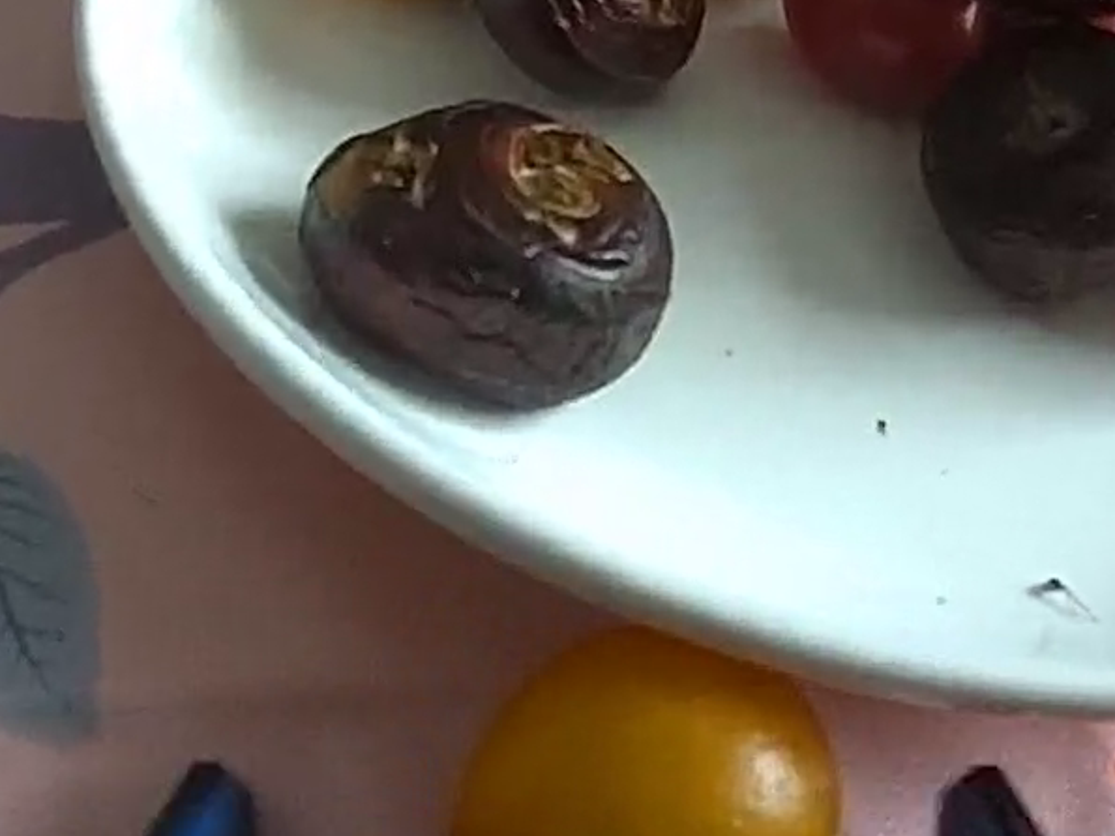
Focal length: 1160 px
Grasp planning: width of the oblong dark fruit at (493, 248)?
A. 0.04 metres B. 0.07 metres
A

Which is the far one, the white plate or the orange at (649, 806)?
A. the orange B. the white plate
B

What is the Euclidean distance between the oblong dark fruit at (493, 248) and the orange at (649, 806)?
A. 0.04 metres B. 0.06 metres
B

